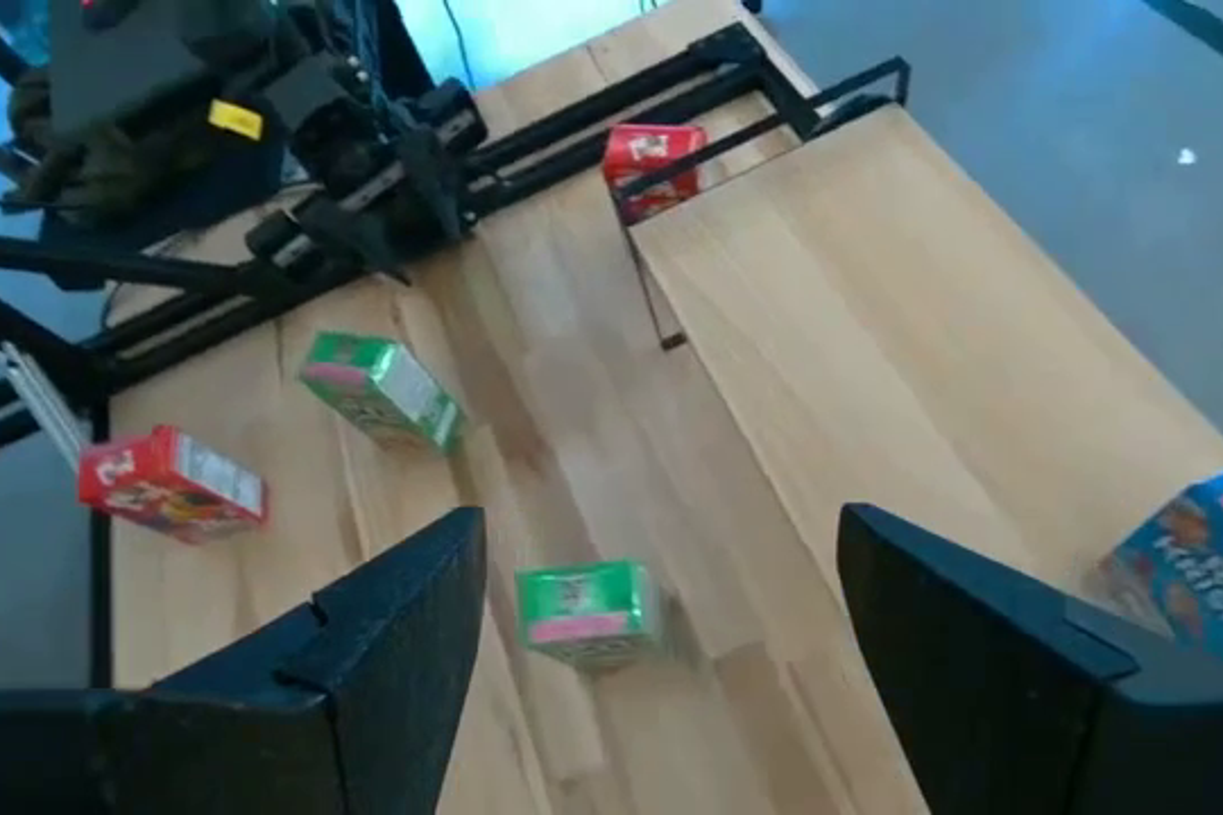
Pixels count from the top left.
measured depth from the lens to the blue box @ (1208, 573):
9.3 in
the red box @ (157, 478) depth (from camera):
21.0 in
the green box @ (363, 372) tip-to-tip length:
5.4 in
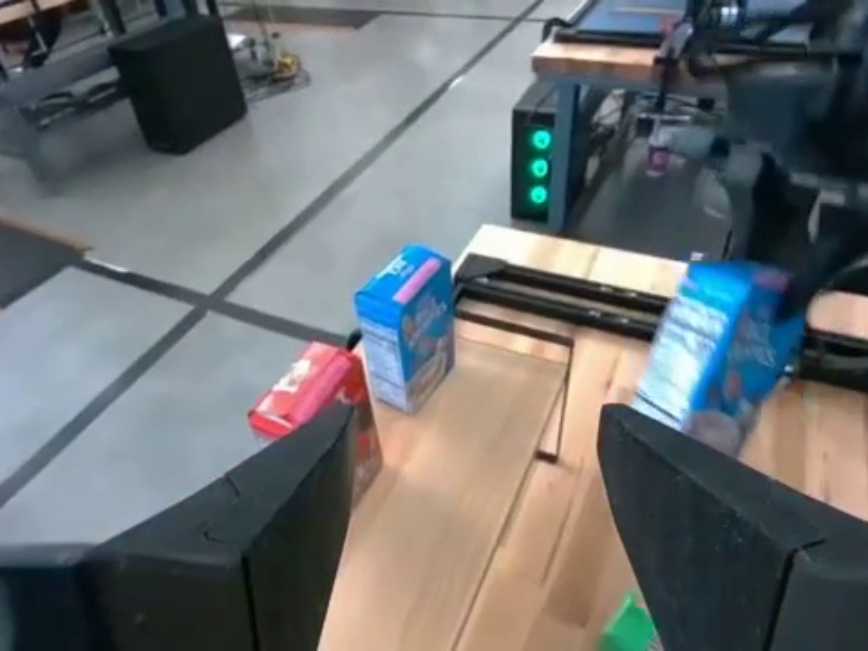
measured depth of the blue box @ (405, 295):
16.8 in
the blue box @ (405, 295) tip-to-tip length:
5.3 in
